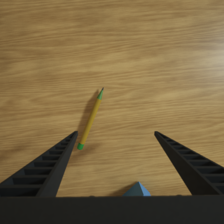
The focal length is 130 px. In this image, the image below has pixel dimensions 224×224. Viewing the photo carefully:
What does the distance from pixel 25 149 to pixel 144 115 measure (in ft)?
0.544

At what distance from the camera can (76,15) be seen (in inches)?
6.29

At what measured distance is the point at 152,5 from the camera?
0.532ft

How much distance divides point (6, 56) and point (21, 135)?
10.0 centimetres

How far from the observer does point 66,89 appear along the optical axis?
0.553ft

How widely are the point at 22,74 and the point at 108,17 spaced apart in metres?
0.127

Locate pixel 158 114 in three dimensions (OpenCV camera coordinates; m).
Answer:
(0.061, 0.003, 0.177)

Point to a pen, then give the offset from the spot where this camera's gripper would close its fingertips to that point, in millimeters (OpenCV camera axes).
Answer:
[90,120], offset (-32, -11, 25)

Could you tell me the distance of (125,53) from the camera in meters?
0.167

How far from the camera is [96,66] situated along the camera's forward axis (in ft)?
0.549

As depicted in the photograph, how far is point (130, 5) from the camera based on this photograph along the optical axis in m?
0.161

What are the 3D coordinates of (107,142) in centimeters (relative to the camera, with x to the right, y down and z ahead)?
(-0.6, 4.1, 17.8)

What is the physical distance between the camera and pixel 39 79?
0.166 meters

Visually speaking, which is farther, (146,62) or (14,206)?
(146,62)

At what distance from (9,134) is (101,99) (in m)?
0.129

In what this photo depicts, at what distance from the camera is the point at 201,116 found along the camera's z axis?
7.06 inches
